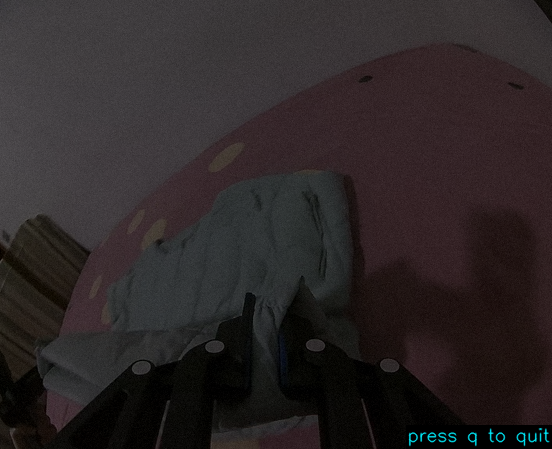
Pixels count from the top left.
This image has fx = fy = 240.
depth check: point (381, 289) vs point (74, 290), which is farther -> point (74, 290)
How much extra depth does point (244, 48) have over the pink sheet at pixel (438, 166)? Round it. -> roughly 29 centimetres
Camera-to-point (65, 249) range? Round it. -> roughly 94 centimetres
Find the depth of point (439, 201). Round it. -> roughly 20 centimetres
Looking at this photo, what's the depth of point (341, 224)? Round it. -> roughly 24 centimetres
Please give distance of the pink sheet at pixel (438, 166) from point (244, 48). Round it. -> roughly 58 centimetres
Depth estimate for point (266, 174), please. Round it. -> roughly 41 centimetres
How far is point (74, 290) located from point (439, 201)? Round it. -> roughly 140 centimetres
